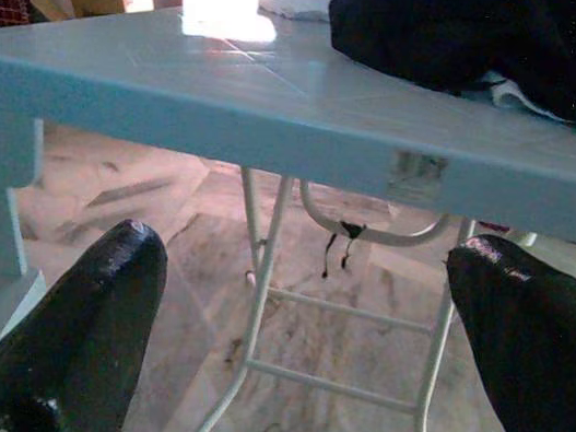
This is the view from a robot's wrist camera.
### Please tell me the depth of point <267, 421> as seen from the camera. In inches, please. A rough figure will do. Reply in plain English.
In camera coordinates, point <267, 421> has a depth of 35 in.

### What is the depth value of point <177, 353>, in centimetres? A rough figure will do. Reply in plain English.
Looking through the camera, point <177, 353> is about 100 cm away.

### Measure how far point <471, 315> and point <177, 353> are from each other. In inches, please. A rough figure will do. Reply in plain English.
distance from point <471, 315> to point <177, 353> is roughly 39 in

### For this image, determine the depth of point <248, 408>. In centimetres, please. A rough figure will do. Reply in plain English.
Point <248, 408> has a depth from the camera of 91 cm.

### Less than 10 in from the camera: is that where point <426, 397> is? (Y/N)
N

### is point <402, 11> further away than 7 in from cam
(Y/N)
Y

